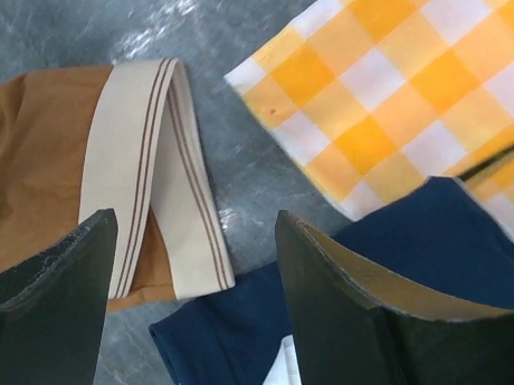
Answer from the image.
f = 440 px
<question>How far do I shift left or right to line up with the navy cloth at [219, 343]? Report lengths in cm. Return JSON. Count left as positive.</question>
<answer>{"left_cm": -1.2}</answer>
